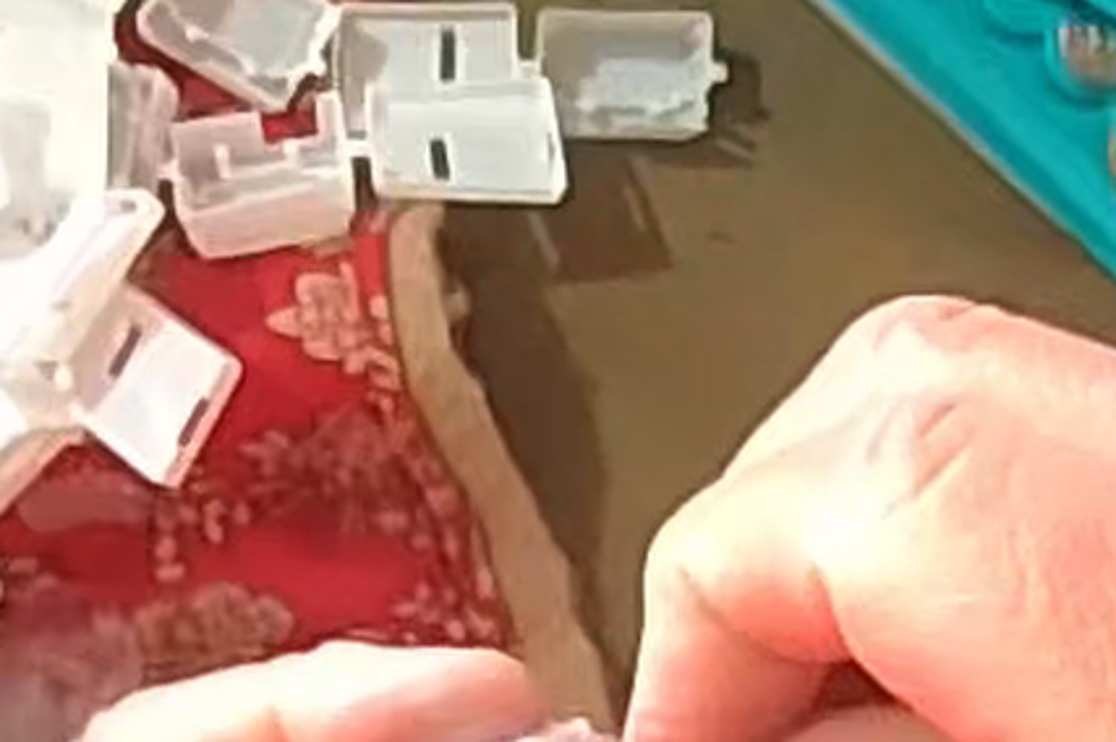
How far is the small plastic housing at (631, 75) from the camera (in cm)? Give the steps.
Edges: (542, 72), (728, 72)
True size ~ 2.7 cm
Size in pixels = 728 - 542 = 186 px
Focal length ~ 2050 px
Distance from the camera = focal length * true size / size in pixels = 2050 * 2.7 / 186 = 29.8 cm
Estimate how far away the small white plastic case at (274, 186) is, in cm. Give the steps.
Edges: (170, 196), (354, 158)
True size ~ 2.7 cm
Size in pixels = sqrt((354 - 170)**2 + (196 - 158)**2) = 188 px
Distance from the camera = focal length * true size / size in pixels = 2050 * 2.7 / 188 = 29.4 cm
